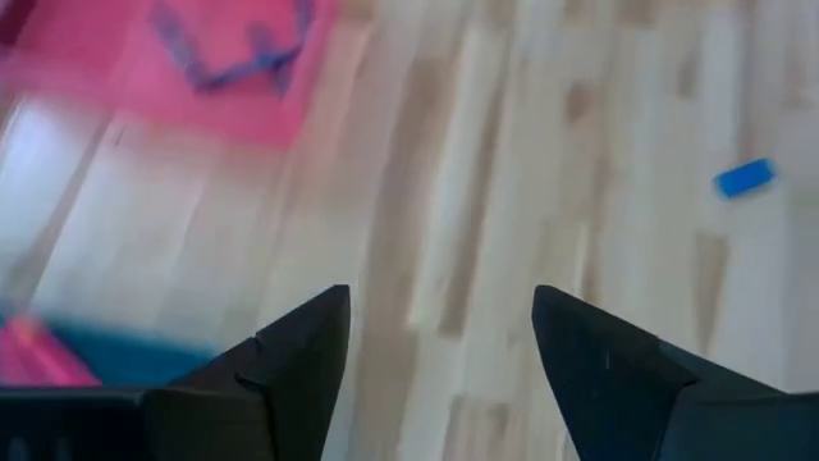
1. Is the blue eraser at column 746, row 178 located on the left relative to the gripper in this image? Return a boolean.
false
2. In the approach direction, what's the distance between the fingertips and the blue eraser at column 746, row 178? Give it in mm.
I'd say 267 mm.
